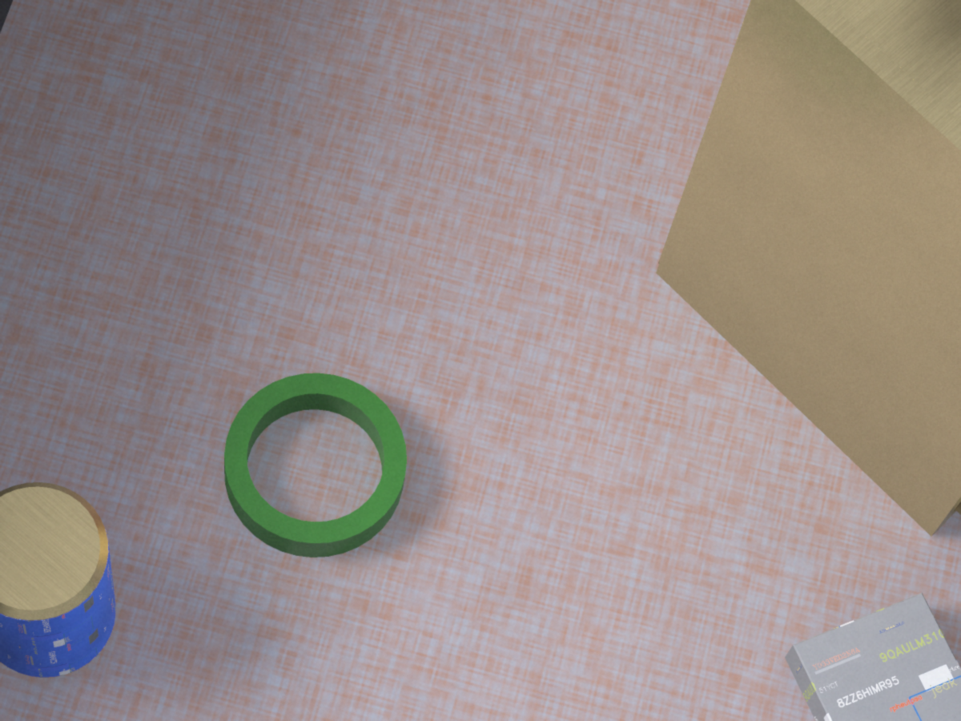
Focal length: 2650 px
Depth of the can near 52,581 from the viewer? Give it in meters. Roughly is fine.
1.3 meters
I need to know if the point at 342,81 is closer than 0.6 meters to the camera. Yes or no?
no
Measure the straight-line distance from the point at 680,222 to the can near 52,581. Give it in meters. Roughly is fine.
0.4 meters
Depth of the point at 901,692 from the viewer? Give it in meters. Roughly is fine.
1.4 meters
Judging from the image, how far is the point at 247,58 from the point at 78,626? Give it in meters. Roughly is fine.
0.4 meters
